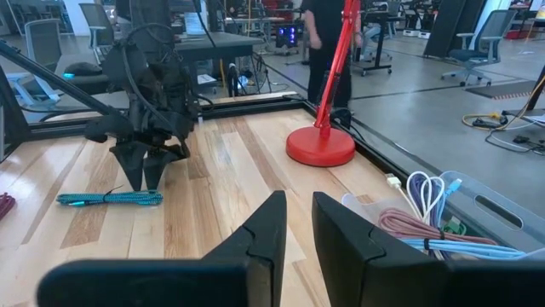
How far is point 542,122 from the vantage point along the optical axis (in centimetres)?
256.0

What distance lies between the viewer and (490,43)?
3.623 metres

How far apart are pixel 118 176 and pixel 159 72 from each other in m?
0.208

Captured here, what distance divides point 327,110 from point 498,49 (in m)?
4.431

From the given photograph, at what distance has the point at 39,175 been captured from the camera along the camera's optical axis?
51.6 cm

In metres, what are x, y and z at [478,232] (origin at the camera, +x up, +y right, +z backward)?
(-0.101, 0.266, -0.353)

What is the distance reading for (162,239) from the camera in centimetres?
38.1

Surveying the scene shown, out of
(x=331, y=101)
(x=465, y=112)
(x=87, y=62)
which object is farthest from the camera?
(x=465, y=112)

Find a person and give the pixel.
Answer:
(319, 34)

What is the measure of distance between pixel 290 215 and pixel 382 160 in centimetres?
23.2

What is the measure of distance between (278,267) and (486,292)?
47 mm

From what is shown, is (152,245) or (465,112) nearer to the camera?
(152,245)

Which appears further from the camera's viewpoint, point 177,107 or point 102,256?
point 177,107

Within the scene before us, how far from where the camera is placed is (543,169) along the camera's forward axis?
206.6 cm

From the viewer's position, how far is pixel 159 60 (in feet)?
1.661

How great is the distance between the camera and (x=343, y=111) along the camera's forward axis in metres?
0.720

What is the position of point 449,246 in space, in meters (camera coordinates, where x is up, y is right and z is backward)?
(-0.099, 0.188, -0.290)

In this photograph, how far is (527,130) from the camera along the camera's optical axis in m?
2.559
